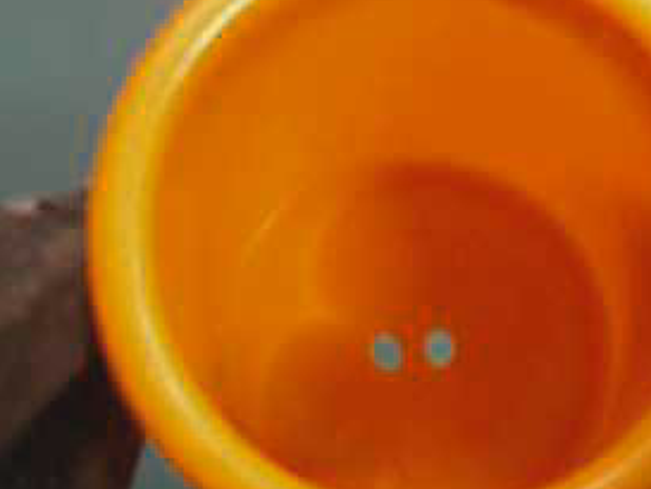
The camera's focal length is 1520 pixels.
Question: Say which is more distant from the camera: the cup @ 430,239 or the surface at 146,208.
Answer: The cup @ 430,239 is more distant.

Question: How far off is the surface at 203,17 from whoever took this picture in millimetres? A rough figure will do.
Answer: About 130 mm from the camera.

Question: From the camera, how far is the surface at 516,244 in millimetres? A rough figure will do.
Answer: Its depth is about 157 mm.

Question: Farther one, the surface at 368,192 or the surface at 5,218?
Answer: The surface at 368,192 is the farther one.

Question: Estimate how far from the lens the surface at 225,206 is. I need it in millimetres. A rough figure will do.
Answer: I'd estimate 147 mm.

